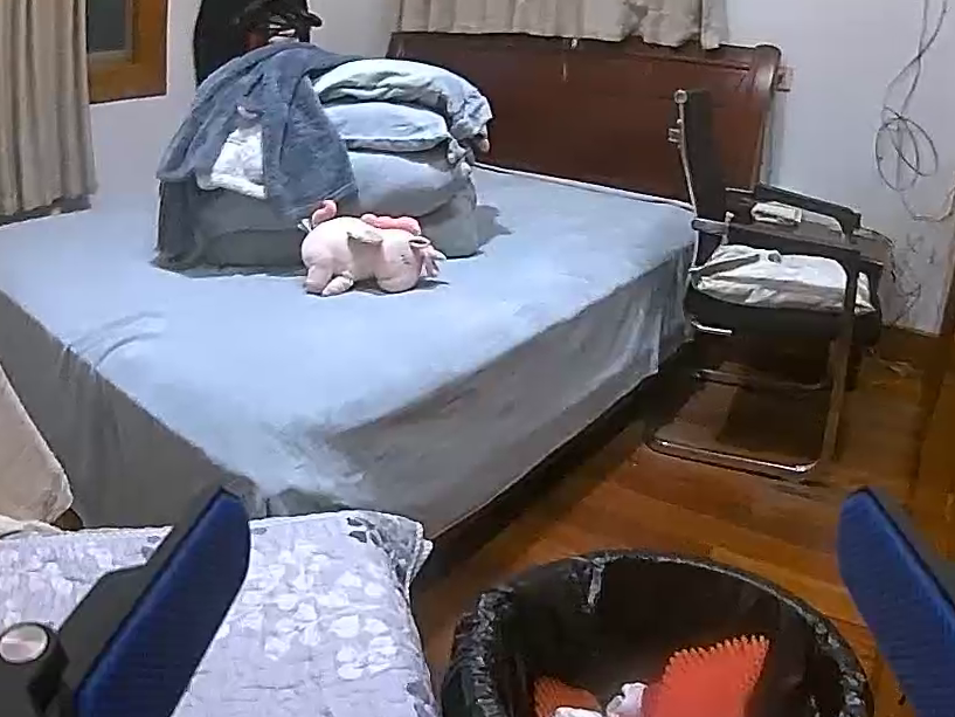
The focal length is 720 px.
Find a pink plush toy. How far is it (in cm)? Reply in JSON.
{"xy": [372, 256], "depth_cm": 151.0}
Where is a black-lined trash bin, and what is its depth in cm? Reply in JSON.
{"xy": [657, 712], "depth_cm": 57.2}
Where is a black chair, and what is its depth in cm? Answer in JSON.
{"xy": [787, 291], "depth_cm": 162.8}
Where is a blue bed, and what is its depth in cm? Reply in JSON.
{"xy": [353, 349], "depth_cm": 123.2}
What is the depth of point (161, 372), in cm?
110.0
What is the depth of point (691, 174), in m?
1.635
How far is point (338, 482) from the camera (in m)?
0.990
